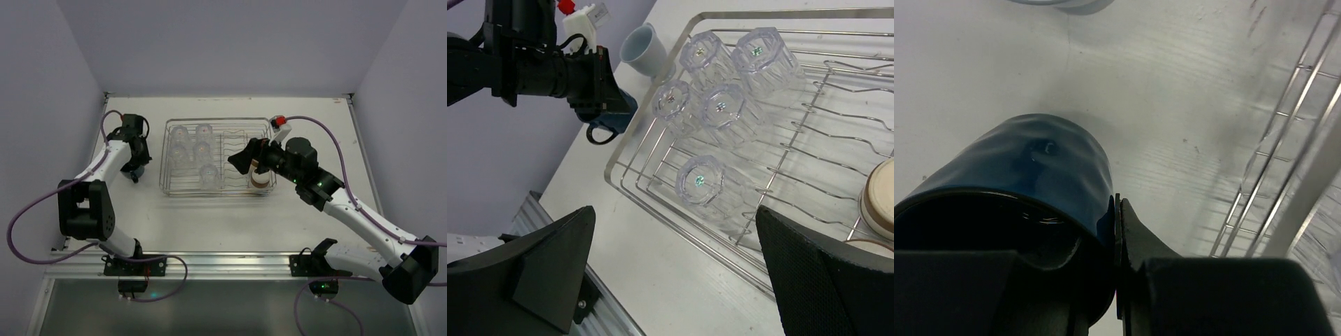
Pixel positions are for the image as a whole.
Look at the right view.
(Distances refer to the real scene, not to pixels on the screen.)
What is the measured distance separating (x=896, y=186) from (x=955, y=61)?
12.8 centimetres

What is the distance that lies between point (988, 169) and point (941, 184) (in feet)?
0.050

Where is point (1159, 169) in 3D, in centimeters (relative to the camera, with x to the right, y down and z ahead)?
(3.0, -0.1, 22.0)

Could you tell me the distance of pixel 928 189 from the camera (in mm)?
85

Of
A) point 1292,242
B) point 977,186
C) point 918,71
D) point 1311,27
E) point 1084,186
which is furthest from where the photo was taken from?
point 1292,242

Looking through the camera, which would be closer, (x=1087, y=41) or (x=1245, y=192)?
(x=1087, y=41)

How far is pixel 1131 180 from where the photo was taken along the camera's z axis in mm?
225

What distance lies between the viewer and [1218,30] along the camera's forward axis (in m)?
0.181

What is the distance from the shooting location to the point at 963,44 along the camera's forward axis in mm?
192

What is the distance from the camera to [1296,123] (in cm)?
20.0

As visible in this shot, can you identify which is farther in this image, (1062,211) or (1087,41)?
(1087,41)

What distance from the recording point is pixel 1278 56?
0.606ft

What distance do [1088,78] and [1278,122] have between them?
144 millimetres

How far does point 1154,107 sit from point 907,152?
208 mm

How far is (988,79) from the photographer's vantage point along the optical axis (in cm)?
20.1

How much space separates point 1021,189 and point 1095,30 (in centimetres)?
13.9

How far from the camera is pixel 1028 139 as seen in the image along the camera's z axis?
0.403ft

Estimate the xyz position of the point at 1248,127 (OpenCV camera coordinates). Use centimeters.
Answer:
(9.5, -3.2, 20.4)

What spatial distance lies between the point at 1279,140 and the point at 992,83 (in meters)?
0.221

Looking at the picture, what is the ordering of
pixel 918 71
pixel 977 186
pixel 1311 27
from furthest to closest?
1. pixel 918 71
2. pixel 1311 27
3. pixel 977 186

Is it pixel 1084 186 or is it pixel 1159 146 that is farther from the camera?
pixel 1159 146

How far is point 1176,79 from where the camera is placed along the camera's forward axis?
0.636ft

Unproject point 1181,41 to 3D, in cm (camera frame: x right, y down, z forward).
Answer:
(4.1, -8.8, 18.4)
